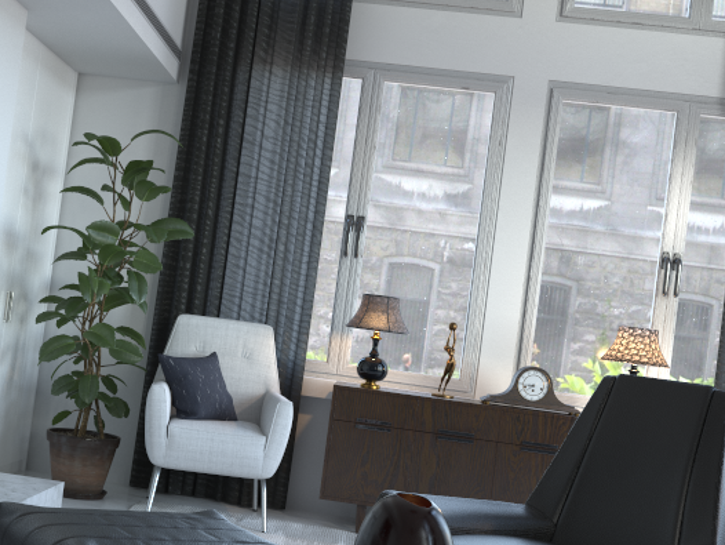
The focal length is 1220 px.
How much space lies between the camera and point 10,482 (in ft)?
13.9

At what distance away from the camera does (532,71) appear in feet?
18.6

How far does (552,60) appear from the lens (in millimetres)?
5675

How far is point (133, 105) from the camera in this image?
224 inches

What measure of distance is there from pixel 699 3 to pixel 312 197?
6.38 ft

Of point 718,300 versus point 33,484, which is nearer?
point 33,484

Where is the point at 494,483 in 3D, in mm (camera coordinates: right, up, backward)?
(537, -869, -5094)

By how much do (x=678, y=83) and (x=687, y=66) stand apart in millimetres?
83

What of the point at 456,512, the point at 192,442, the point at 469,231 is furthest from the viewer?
the point at 469,231

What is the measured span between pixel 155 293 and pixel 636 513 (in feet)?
9.71

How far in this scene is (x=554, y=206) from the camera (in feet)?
18.6

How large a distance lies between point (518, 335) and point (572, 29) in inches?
55.6

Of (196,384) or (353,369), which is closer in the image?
(196,384)

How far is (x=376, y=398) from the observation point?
16.8 ft

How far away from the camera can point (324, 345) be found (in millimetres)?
5647

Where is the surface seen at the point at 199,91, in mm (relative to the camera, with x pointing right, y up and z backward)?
(-754, 833, -5599)

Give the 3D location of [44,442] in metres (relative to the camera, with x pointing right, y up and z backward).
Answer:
(-1.49, -0.80, -5.62)

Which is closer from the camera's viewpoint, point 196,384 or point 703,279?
point 196,384

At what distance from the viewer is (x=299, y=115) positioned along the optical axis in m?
5.53

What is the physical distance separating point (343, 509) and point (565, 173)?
1.83 m

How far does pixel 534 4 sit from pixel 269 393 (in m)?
2.15

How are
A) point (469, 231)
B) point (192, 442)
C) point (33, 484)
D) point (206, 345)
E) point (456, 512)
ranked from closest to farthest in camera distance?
point (456, 512)
point (33, 484)
point (192, 442)
point (206, 345)
point (469, 231)

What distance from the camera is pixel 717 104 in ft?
18.6
